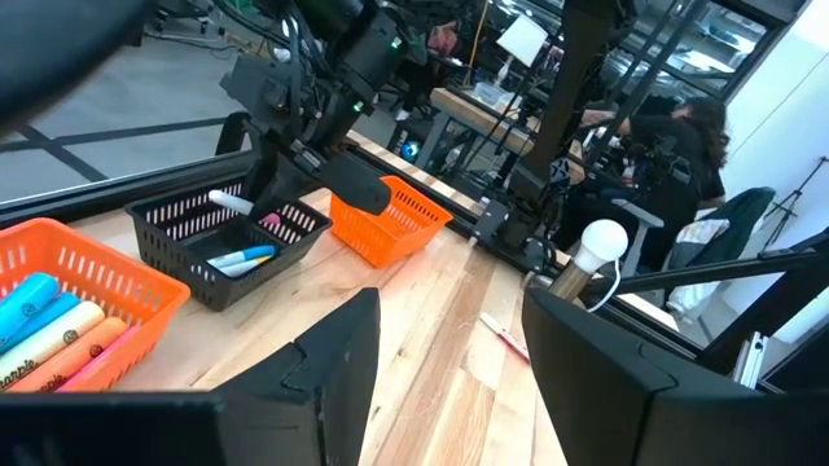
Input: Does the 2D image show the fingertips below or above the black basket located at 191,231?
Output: In the 2D image, the fingertips are below the black basket located at 191,231.
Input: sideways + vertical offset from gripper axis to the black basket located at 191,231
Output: Aligning the claw with the black basket located at 191,231 in the tool frame takes 22.9cm to the left and 7.6cm down.
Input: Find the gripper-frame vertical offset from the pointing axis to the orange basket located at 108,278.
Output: The up/down move of the end effector in its own frame that lines it up with the orange basket located at 108,278 is 6.8cm down.
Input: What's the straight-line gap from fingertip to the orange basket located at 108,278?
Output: 28.0cm away.
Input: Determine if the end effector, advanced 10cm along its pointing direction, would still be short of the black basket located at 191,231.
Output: Yes
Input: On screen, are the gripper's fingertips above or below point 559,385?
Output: In the shot, the gripper's fingertips are above point 559,385.
